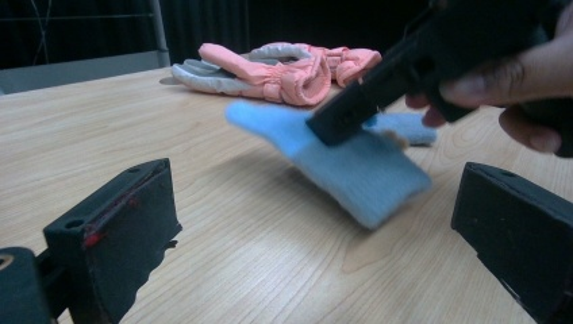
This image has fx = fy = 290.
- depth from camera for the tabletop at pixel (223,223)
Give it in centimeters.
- Around 18.8 cm.
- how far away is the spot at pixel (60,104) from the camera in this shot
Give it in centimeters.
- It's roughly 35.6 cm from the lens.
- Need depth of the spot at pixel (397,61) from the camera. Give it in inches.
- Roughly 5.5 in from the viewpoint.
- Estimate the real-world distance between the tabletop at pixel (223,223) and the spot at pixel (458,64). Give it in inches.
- My estimate is 6.1 in.
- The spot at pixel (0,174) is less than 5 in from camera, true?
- No.
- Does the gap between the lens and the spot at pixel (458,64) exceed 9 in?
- No.
